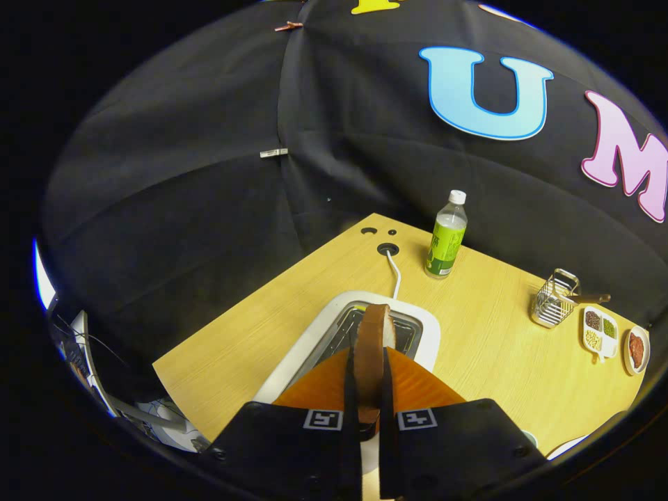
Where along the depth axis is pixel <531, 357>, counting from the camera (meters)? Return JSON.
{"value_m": 0.25}
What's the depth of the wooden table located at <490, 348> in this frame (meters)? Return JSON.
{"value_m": 0.29}
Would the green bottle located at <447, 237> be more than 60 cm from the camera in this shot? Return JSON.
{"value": false}
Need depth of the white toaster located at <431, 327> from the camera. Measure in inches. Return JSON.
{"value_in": 7}
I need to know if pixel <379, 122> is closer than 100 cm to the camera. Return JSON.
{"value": true}
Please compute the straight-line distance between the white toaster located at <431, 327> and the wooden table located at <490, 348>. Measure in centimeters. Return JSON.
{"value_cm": 24}
